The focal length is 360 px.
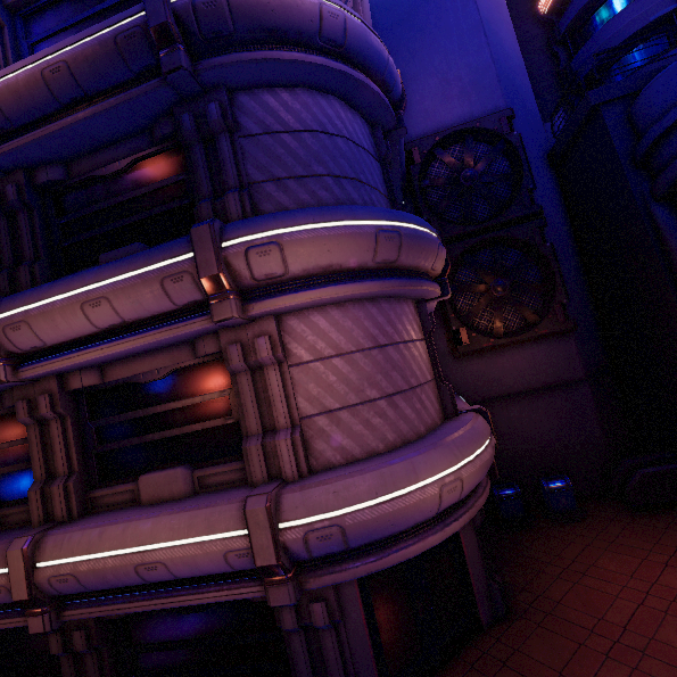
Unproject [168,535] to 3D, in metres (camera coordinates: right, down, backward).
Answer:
(-2.85, 3.32, -6.19)

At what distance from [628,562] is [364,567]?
25.7 feet

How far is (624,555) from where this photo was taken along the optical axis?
936 cm

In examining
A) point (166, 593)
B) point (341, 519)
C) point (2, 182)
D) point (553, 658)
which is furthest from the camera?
point (2, 182)

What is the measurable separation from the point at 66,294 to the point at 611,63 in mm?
25064

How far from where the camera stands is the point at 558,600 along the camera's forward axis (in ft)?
27.6

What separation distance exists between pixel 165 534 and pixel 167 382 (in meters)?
2.91

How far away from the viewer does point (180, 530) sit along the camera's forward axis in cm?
617

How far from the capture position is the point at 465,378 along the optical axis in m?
13.9

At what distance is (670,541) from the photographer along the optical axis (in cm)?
948

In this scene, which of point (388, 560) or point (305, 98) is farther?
point (305, 98)

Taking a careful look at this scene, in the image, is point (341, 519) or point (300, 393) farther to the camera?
point (300, 393)

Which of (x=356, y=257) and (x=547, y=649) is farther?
(x=547, y=649)

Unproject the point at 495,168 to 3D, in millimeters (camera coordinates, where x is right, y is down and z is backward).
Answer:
(5904, -6347, -13537)

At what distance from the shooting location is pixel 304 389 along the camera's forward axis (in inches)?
270

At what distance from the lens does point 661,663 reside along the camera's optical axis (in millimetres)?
6337

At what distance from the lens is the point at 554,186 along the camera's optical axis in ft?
50.1

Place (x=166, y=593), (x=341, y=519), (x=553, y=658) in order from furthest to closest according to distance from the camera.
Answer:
(x=553, y=658), (x=166, y=593), (x=341, y=519)

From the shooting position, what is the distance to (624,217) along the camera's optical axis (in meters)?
11.9

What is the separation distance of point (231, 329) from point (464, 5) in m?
16.8

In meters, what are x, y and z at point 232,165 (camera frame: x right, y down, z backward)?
(-2.06, -3.38, -7.19)

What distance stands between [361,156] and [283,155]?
1997 millimetres

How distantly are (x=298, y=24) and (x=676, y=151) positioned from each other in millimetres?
10491
